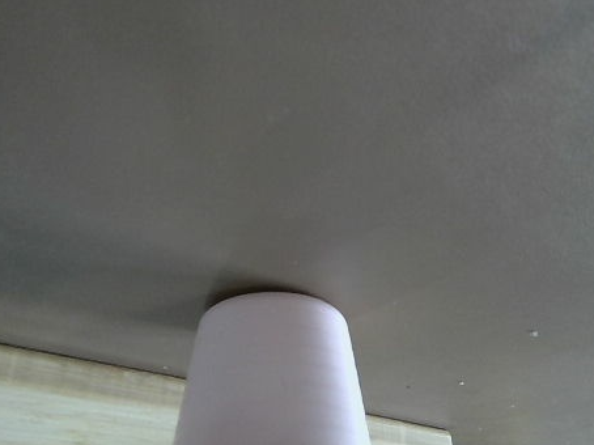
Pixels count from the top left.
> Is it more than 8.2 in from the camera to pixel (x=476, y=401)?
Yep.
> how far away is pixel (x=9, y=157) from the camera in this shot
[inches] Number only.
6.0
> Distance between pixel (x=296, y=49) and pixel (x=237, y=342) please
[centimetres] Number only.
11.3
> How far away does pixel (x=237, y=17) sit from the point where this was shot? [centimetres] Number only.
11.7
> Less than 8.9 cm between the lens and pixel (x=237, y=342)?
Nope.
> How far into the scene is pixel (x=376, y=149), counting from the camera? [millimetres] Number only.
152
